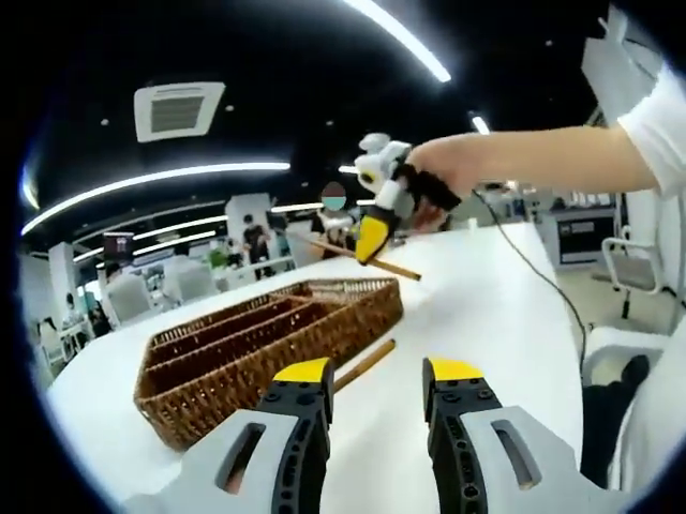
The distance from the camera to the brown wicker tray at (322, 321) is 20.9 cm.
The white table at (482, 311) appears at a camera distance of 26.1 cm.
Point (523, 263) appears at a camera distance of 40.9 cm.
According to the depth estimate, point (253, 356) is 15.3 cm from the camera.
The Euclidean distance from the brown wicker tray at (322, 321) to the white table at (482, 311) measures 19.8 cm.
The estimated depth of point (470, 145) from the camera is 22.8 cm.
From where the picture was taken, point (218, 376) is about 12.6 cm away.
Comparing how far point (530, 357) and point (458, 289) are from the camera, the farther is point (458, 289).
